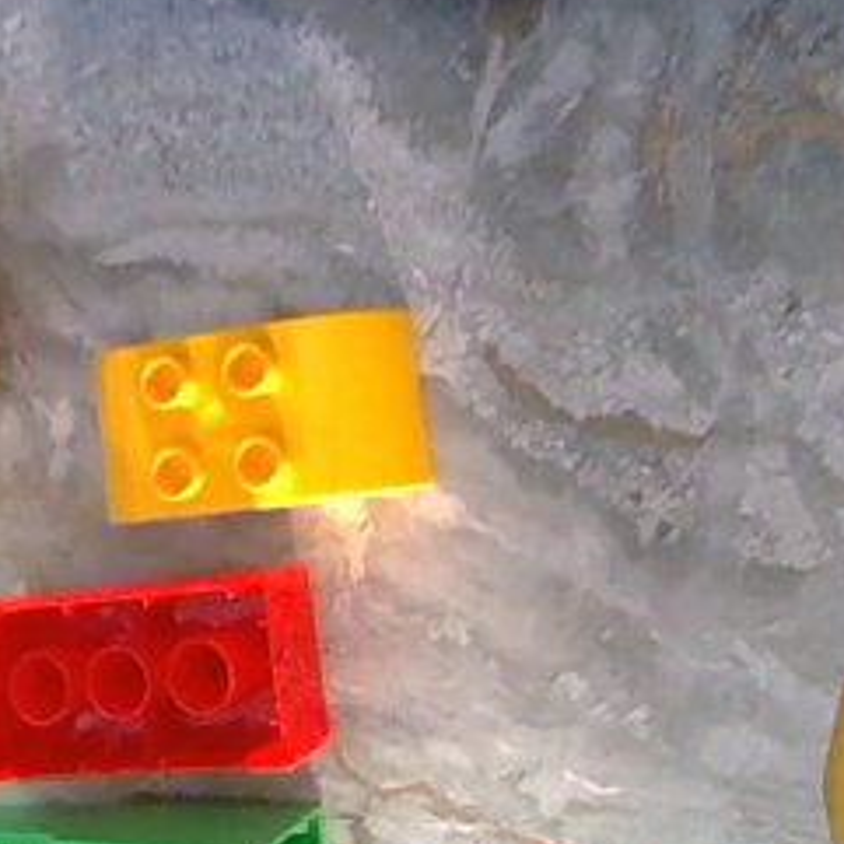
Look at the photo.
<question>Jaw opening for the yellow lego seen at x=288, y=414? Measure in centimeters. Leave out the unit.</question>
<answer>3</answer>
<question>Check the length of the yellow lego seen at x=288, y=414. Measure in centimeters. Leave out the unit.</question>
<answer>6</answer>
<question>what is distance of the yellow lego seen at x=288, y=414 to the camera
Measure in centimeters. Leave out the unit.</question>
<answer>24</answer>
<question>The red lego seen at x=194, y=677 — depth? Measure in centimeters. Leave out the unit.</question>
<answer>24</answer>
